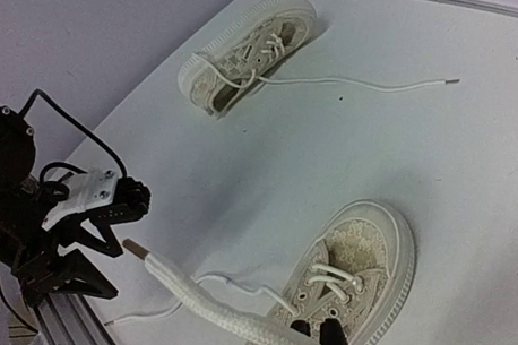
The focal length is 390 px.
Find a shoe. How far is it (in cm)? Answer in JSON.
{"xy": [251, 48], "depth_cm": 56.9}
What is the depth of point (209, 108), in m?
0.557
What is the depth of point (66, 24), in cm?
60.2
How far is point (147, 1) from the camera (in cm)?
72.0
